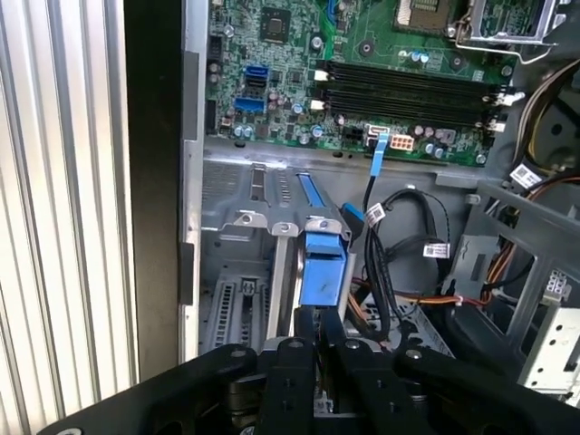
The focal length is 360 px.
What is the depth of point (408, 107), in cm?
28.8
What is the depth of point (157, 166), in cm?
13.8
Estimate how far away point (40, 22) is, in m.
0.269
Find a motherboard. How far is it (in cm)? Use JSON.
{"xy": [306, 72], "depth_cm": 27.8}
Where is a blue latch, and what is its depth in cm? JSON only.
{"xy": [324, 265], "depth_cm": 17.9}
